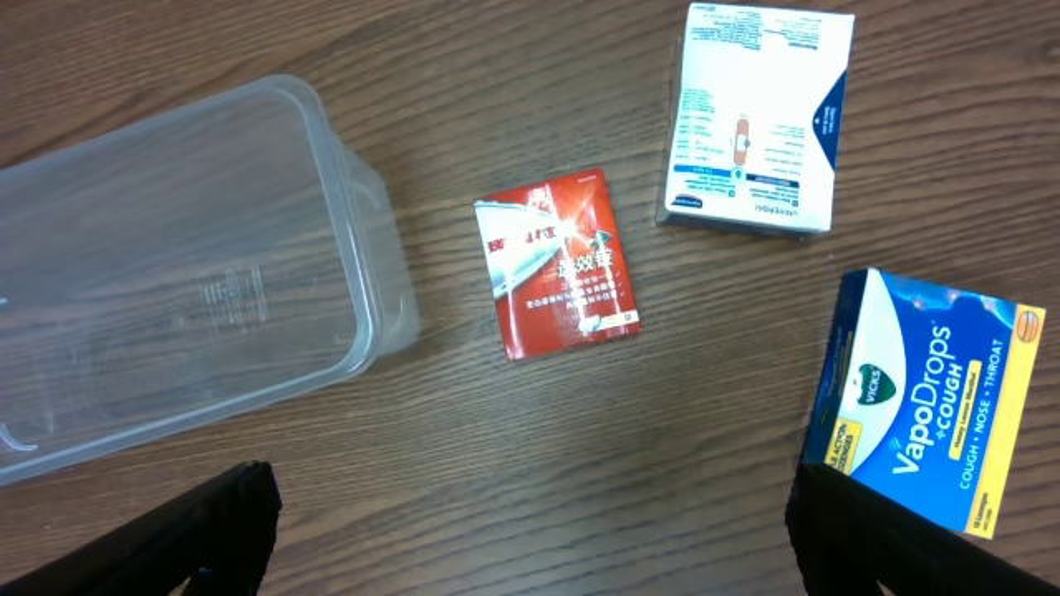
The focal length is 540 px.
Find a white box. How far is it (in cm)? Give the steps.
Location: (757, 120)
Opposite edges: (674, 109), (839, 127)
Apparent size = sqrt((839 - 674)^2 + (127 - 109)^2) = 166 px
Physical size: about 8.0 cm
Distance from the camera = focal length * physical size / apparent size = 540 * 8.0 / 166 = 26.0 cm
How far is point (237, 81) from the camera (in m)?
0.337
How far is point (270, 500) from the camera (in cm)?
9.5
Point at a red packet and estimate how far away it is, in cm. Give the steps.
Location: (558, 267)
Opposite edges: (535, 184), (575, 346)
Apparent size = sqrt((575 - 535)^2 + (346 - 184)^2) = 167 px
Physical size: about 8.6 cm
Distance from the camera = focal length * physical size / apparent size = 540 * 8.6 / 167 = 27.8 cm
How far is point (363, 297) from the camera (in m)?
0.217
